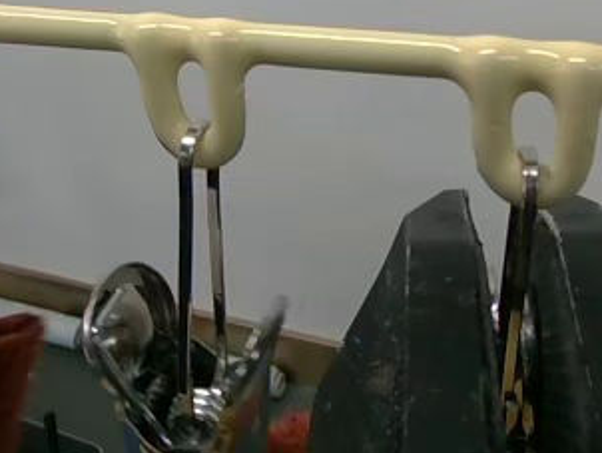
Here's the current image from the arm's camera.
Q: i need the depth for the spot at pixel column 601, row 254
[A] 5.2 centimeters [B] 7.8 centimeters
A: B
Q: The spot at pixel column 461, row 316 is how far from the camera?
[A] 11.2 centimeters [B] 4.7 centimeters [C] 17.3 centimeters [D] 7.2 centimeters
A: D
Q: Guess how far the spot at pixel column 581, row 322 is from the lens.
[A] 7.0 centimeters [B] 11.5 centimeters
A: A
